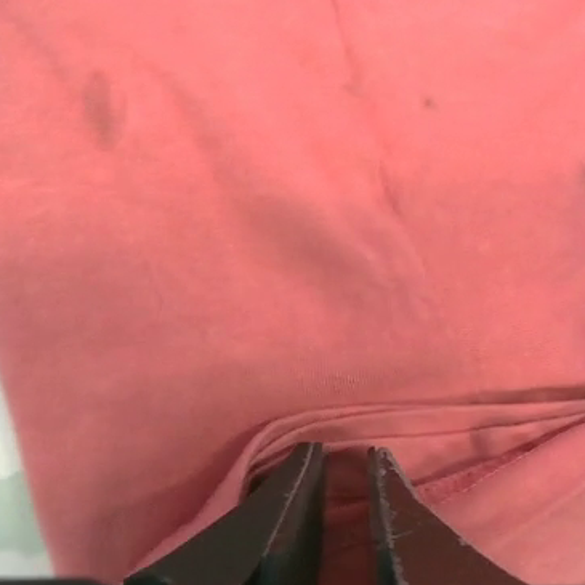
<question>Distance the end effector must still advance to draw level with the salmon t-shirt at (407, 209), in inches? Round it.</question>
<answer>Around 2 inches</answer>
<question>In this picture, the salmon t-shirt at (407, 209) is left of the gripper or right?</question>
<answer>Right</answer>
